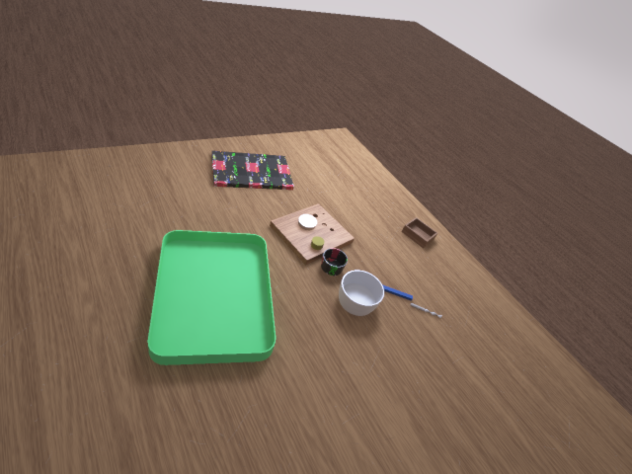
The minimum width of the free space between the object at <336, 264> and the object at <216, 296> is 11.6 cm.
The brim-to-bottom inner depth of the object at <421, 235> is 2.0 cm.
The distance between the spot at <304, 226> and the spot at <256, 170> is 23.3 cm.
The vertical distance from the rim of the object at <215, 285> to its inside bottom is 2.7 cm.
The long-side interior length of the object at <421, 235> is 6.1 cm.
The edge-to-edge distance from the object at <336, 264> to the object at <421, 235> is 21.6 cm.
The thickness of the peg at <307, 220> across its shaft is 4.1 cm.
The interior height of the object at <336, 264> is 2.9 cm.
